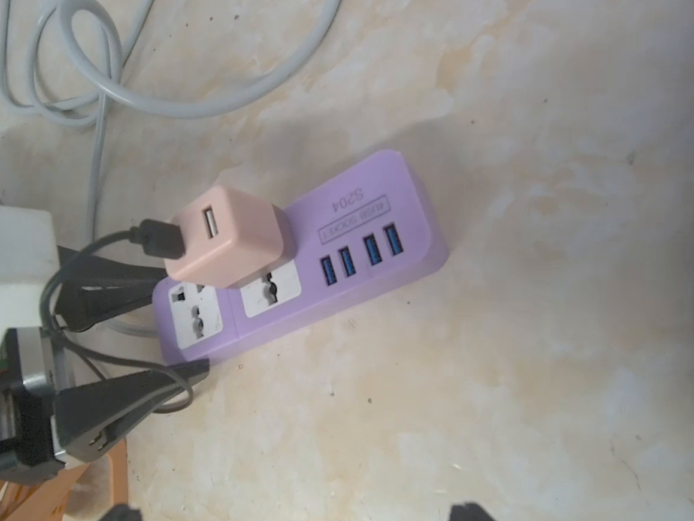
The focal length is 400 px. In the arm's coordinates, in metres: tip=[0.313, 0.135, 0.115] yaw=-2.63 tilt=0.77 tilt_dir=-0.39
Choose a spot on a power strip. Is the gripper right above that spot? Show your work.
Power strip: pixel (366, 232)
Spot straight below the gripper: (415, 416)
Gap right in the image ≈ -0.009 m
Gap up in the image ≈ 0.074 m
Image right, in the arm's axes = (cos(yaw), sin(yaw)) = (cos(-2.63), sin(-2.63)) = (-0.872, -0.490)
Image up, in the arm's axes = (-sin(yaw), cos(yaw)) = (0.490, -0.872)
Move = gap right × image right + gap up × image up = -0.009 × (-0.872, -0.490) + 0.074 × (0.490, -0.872) = (0.044, -0.060) m
New position = tip + move = (0.313, 0.135) + (0.044, -0.060) = (0.357, 0.075) m
Distance to move = √(0.044² + (-0.060)²) = 0.074 m
Lined up (within 0.02 m)? 0.074 ≥ 0.02, so no
